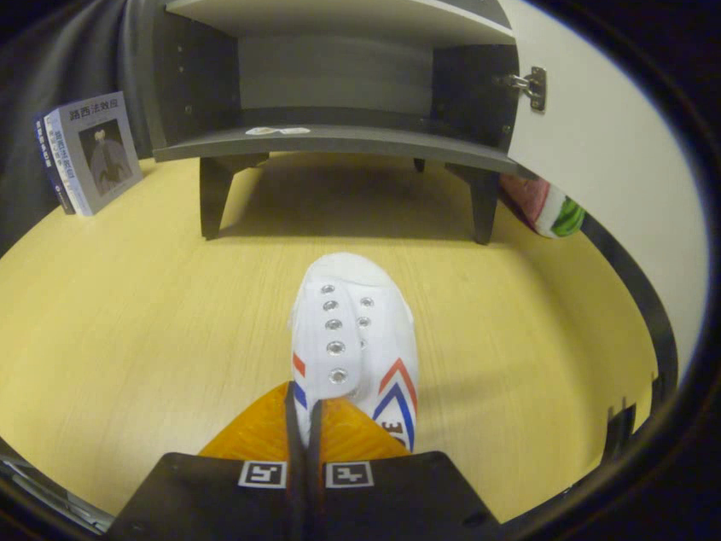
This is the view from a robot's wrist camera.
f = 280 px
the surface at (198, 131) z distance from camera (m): 0.22
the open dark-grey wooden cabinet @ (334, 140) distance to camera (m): 0.20
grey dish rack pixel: no grey dish rack visible
